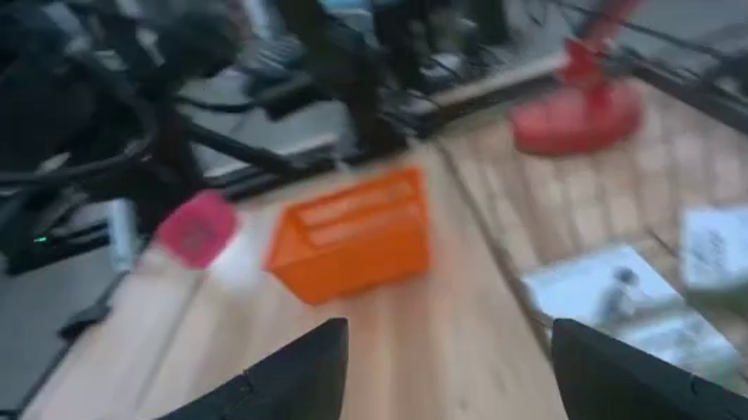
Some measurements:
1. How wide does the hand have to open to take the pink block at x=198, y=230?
4.4 cm
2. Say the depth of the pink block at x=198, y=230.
26.2 cm
